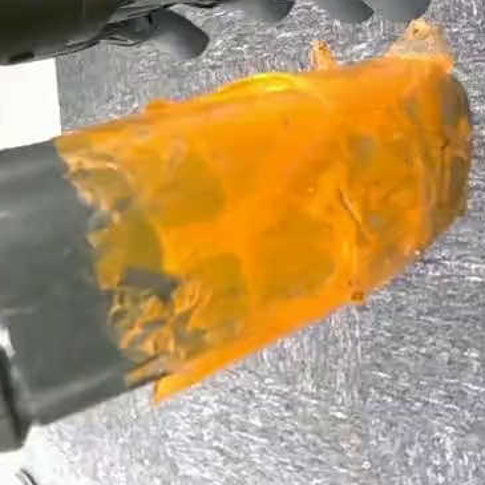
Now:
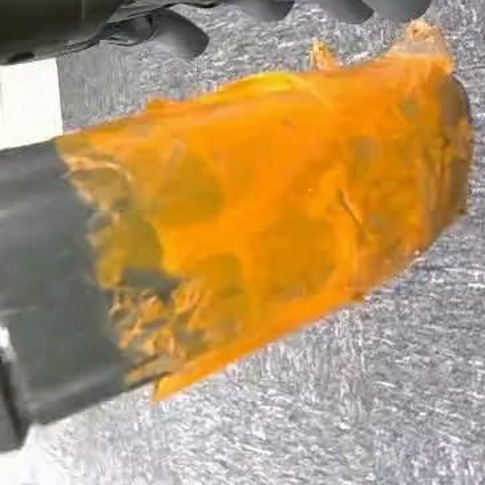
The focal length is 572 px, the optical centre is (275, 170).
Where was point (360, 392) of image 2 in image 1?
[357, 382]
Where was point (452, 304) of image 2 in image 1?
[449, 297]
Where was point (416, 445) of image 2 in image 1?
[411, 435]
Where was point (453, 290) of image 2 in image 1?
[450, 282]
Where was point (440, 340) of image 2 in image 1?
[436, 332]
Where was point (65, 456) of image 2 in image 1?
[62, 441]
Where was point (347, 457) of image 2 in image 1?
[343, 446]
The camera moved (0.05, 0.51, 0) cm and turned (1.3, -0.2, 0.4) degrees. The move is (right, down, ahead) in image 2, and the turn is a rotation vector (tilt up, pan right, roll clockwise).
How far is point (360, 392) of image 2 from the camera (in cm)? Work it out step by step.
Same point in image 1: (357, 382)
Lens distortion: small
With the camera's turn undone = (357, 382) rotated by (-1.3, 0.2, -0.4) degrees = (361, 396)
Shift in y = 396 − 392 = 4 px, too small to triangulate
Depth by eye ≈ 77.3 cm
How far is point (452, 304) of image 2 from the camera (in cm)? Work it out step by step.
Same point in image 1: (449, 297)
Lens distortion: small
With the camera's turn undone = (449, 297) rotated by (-1.3, 0.2, -0.4) degrees = (453, 310)
Shift in y = 310 − 304 = 6 px, too small to triangulate
Depth by eye ≈ 66.1 cm
